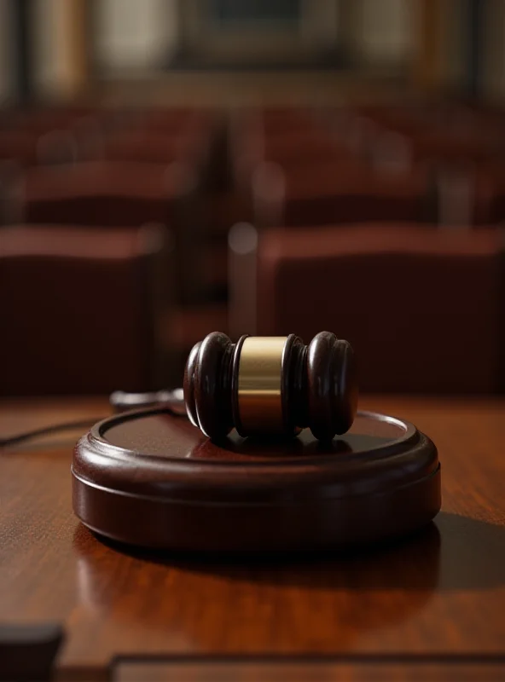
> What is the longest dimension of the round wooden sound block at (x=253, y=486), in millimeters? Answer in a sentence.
Measured along its longest side, the round wooden sound block at (x=253, y=486) is about 140 mm.
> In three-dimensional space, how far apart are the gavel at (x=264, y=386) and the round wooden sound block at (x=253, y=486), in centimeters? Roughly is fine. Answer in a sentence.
The actual distance between the gavel at (x=264, y=386) and the round wooden sound block at (x=253, y=486) is close to 5 cm.
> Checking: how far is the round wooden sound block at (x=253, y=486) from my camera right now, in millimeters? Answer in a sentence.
The round wooden sound block at (x=253, y=486) lies at roughly 608 mm from the camera.
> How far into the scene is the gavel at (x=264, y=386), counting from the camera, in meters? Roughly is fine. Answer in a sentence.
The distance from the camera to the gavel at (x=264, y=386) is 0.64 m.
